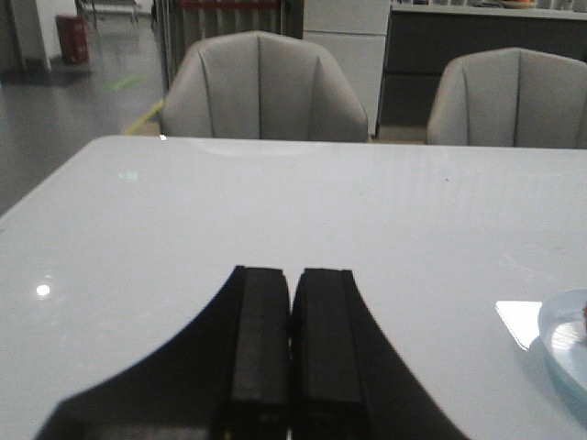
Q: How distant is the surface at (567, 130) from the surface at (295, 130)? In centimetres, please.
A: 63.6 cm
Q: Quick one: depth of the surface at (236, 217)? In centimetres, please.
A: 59.4 cm
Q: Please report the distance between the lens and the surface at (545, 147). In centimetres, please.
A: 107.0 cm
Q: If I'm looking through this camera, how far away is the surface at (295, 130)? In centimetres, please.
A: 115.7 cm
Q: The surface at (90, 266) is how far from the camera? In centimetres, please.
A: 48.0 cm
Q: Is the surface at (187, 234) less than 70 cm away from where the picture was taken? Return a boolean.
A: true
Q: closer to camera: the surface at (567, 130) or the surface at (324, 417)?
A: the surface at (324, 417)
